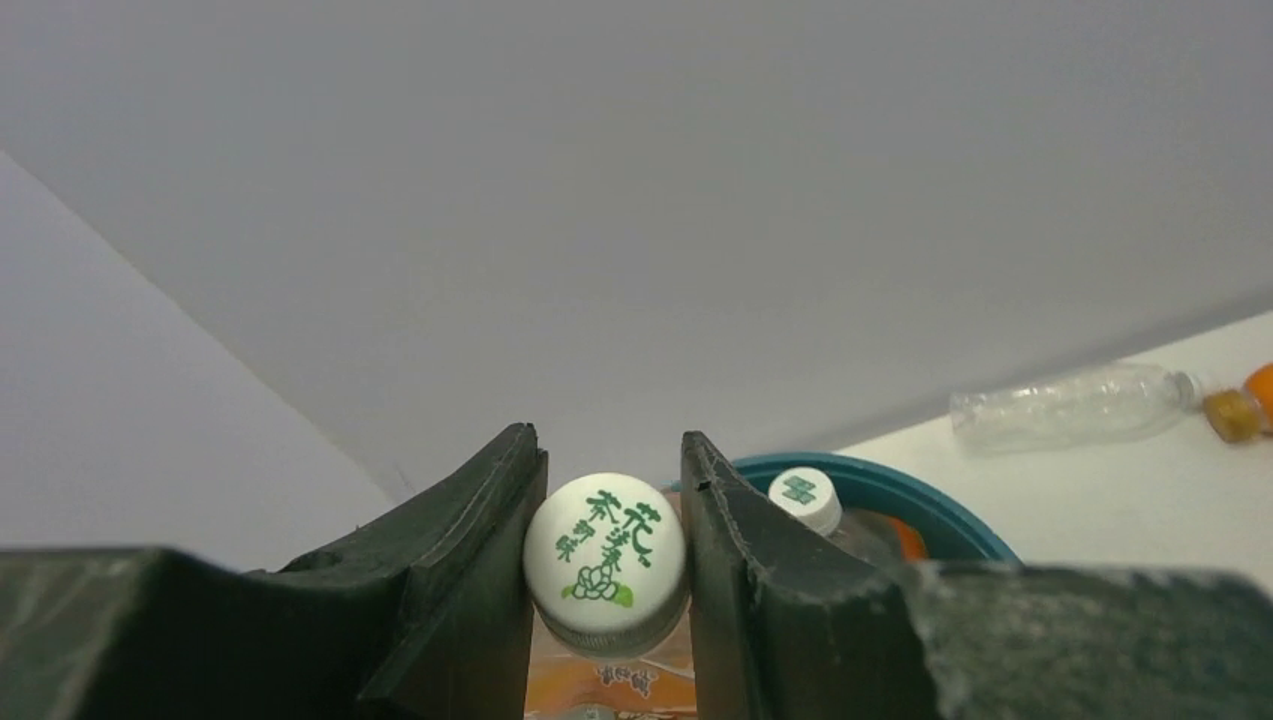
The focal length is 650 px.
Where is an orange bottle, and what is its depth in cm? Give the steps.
Location: (1239, 408)
Edge pixels: (1238, 388), (1262, 432)
Apparent span = √((1262 − 1238)² + (432 − 388)²) = 50 px
True span ≈ 3.8 cm
Depth = focal length × true span / apparent span = 650 × 3.8 / 50 = 49.4 cm
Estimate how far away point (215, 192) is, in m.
0.476
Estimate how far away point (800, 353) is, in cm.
61.2
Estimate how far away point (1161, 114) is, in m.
0.486
